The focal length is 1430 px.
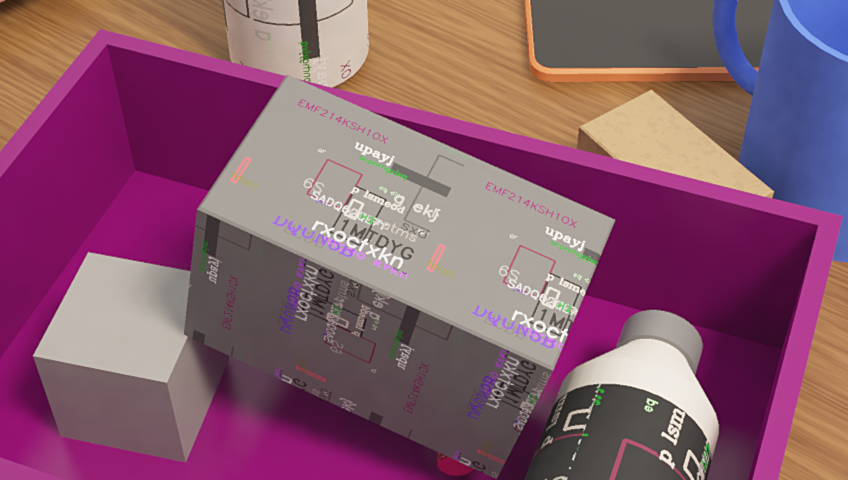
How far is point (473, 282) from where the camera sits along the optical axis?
44.6 cm

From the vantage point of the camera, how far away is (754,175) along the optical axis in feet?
1.90

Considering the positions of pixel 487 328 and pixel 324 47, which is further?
pixel 324 47

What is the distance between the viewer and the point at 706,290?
55.0cm

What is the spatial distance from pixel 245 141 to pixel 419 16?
0.26 m

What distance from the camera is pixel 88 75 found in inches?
22.30

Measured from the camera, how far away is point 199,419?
0.53 meters

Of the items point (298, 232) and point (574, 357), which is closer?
point (298, 232)

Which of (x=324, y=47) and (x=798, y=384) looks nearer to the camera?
(x=798, y=384)

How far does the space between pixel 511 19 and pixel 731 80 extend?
11.1 cm

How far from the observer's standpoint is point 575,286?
0.45 metres

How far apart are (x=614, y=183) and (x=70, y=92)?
0.700 ft

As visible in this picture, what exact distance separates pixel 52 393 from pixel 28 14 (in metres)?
0.26

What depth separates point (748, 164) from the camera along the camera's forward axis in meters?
0.60

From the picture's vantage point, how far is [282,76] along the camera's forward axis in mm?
560

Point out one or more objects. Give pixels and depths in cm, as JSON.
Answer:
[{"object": "bottle", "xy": [632, 410], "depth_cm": 46.6}, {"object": "box", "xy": [390, 273], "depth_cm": 44.2}]

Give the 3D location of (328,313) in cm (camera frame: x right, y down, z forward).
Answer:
(-3.1, 2.4, 45.7)

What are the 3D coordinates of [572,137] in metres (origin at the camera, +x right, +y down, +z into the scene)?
(0.067, -0.046, 0.644)
